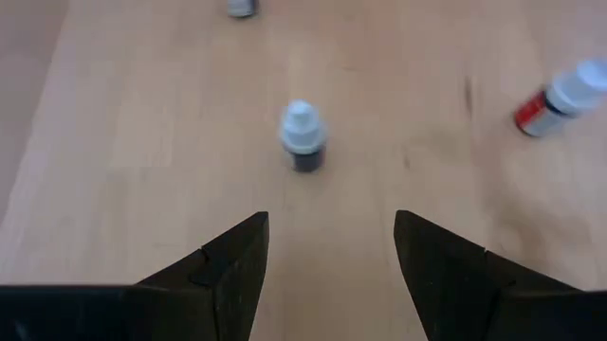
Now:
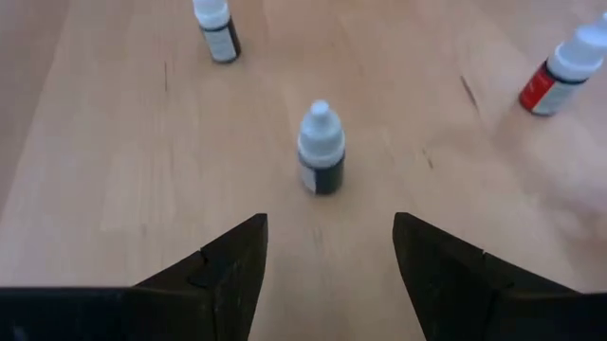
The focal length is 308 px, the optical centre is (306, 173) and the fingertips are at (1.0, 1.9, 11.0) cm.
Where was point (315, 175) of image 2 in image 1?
[295, 158]
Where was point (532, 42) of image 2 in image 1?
[559, 52]
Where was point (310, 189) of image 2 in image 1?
[292, 167]
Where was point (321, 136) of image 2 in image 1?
[300, 132]
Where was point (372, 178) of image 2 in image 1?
[351, 164]
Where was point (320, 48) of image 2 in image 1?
[336, 18]
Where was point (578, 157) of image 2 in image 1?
[546, 183]
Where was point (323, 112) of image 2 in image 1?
[302, 112]
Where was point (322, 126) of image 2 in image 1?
[302, 122]
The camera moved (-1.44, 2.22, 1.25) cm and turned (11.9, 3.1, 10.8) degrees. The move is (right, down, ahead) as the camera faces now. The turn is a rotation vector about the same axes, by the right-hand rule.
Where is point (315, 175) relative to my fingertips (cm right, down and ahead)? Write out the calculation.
Match in image 1: (295, 158)
Lens distortion: small
Corrected for the turn = (295, 158) rotated by (-11.9, -3.1, -10.8) degrees = (282, 226)
Parallax in y = 226 - 175 = 51 px
Pixels from centre = 226 - 173 = 53 px
Depth = (focal length * move down - pixels from centre * move ahead) / parallax = (308 * 2.22 - 53 * 1.25) / 51 = (683.76 - 66.25) / 51 = 617.51 / 51 = 12.1 cm
Right of the camera = (x - centre x) * depth / focal length = (315 - 306) * 12.1 / 308 = 0.4 cm
Down from the camera = (y - centre y) * depth / focal length = (175 - 173) * 12.1 / 308 = 0.1 cm
From the fingertips = (right, down, depth) - fingertips = (0.4, 0.1, 12.1) - (1.0, 1.9, 11.0) = (-0.6, -1.8, 1.1) cm
Would the fingertips close on that exact spot? no
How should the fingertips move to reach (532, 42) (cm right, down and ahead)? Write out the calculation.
Match in image 1: (559, 52)
Lens distortion: small
Corrected for the turn = (559, 52) rotated by (-11.9, -3.1, -10.8) degrees = (498, 86)
Parallax in y = 86 - 42 = 44 px
Pixels from centre = 86 - 173 = -87 px
Depth = (focal length * move down - pixels from centre * move ahead) / parallax = (308 * 2.22 - (-87) * 1.25) / 44 = (683.76 - (-108.75)) / 44 = 792.51 / 44 = 18.0 cm
Right of the camera ~ 13.4 cm
Down from the camera ~ -7.8 cm
From the fingertips = (right, down, depth) - fingertips = (13.4, -7.8, 18.0) - (1.0, 1.9, 11.0) = (12.4, -9.7, 7.0) cm
Would the fingertips close on that exact spot? no
